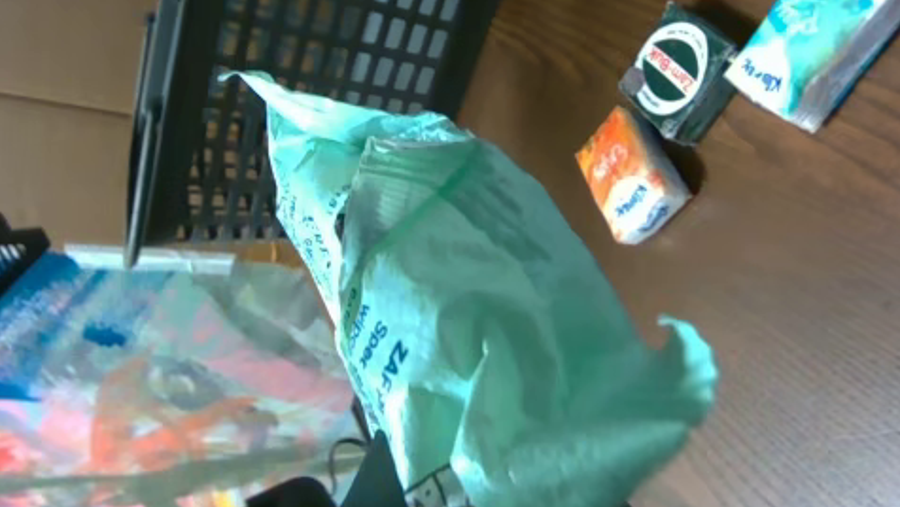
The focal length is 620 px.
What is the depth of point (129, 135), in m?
0.821
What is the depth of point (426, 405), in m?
0.070
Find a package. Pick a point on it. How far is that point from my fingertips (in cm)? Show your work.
Where the fingertips would meet: pixel (458, 428), depth ≈ 9.5 cm
Package: pixel (840, 8), depth ≈ 27.6 cm
Ahead = object depth - fingertip depth = 27.6 - 9.5 = 18.1 cm
Right of the fingertips ≈ 17.3 cm
Down from the fingertips ≈ -12.3 cm
Total distance = sqrt(ahead^2 + right^2 + down^2) = sqrt(18.1^2 + 17.3^2 + (-12.3)^2) = 27.9 cm
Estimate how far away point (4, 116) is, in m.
0.753
